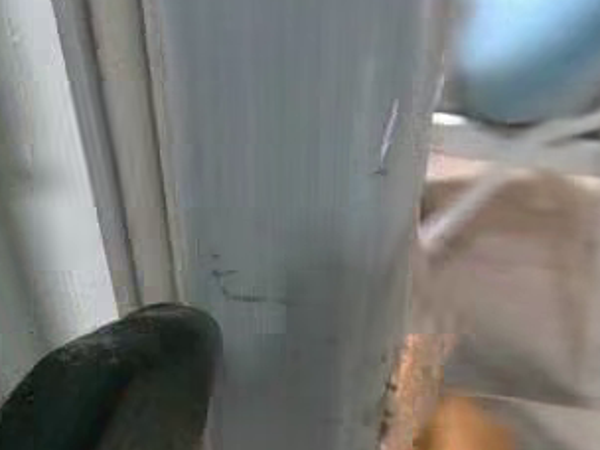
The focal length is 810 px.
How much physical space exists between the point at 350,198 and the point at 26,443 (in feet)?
0.175

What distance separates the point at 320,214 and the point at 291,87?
0.019 meters

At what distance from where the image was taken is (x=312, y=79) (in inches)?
3.79

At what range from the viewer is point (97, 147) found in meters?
0.110

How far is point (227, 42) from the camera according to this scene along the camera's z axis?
9.4cm

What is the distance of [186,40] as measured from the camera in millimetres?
95

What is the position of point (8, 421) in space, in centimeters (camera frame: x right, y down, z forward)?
(-2.5, 1.7, 7.2)

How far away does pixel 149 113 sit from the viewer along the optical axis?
0.343 ft

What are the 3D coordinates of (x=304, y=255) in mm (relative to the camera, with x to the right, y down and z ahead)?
(1, 4, 113)

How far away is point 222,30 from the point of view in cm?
9.3

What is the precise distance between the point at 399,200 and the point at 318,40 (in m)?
0.027

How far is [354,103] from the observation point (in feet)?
0.322

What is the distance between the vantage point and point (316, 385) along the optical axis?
13.0 cm

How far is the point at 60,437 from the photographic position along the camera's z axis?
6.9 cm

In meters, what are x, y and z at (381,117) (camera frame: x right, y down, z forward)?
(0.010, -0.013, 0.100)
